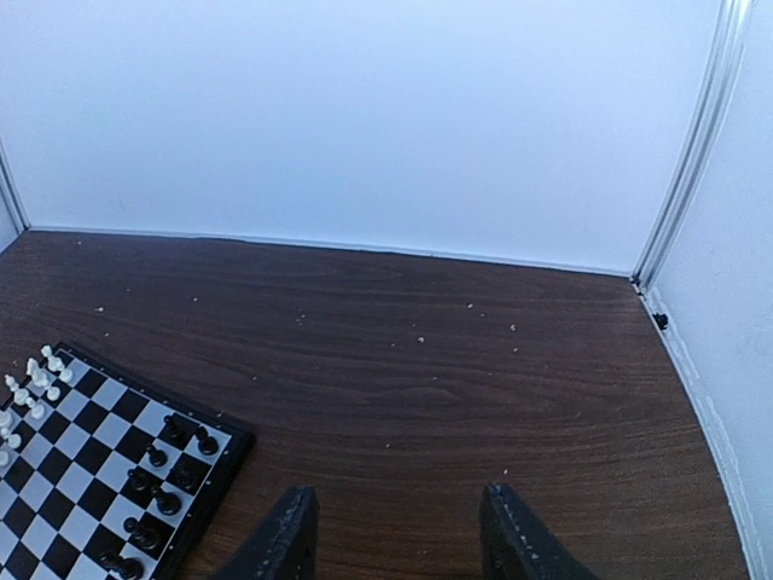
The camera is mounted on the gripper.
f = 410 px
Aiming the end effector at the board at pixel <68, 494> requires, in the camera image, a move down.
The forward distance from the fingertips along the gripper's axis to the black pawn at pixel <208, 444> is 162 millimeters.
The distance from the camera to the board is 243 millimeters.
Centering the tool tip on the black pawn at pixel <208, 444> calls for a sideways translation of 156 millimeters to the left.
